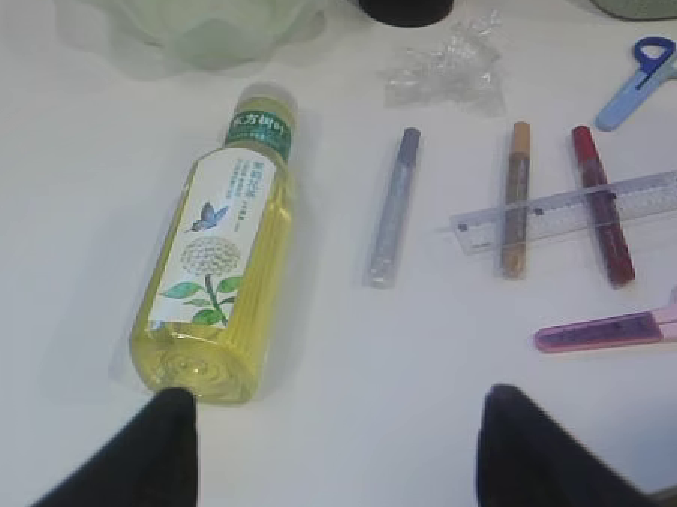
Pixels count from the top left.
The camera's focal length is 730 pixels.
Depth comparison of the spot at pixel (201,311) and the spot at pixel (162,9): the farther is the spot at pixel (162,9).
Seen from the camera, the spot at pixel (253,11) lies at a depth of 60 centimeters.
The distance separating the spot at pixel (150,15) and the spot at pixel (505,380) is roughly 39 centimeters.
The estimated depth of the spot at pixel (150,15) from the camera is 57 centimeters.
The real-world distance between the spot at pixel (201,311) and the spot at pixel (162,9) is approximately 34 centimeters.
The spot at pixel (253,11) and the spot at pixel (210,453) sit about 37 centimeters from each other.
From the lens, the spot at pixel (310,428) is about 38 centimeters away.
